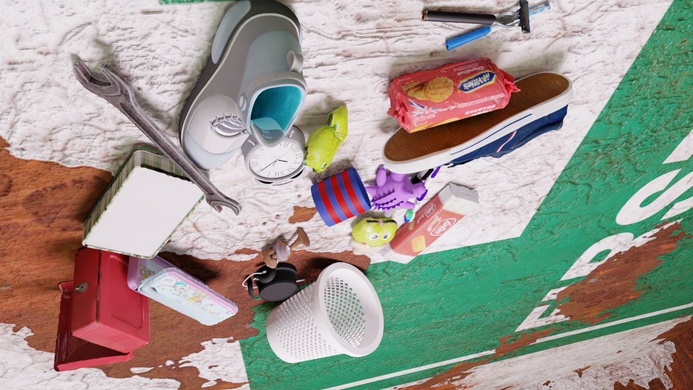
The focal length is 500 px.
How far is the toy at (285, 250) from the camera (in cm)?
93.2
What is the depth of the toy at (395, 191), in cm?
85.4
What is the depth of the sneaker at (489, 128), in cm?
76.3
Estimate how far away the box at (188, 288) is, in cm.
89.3
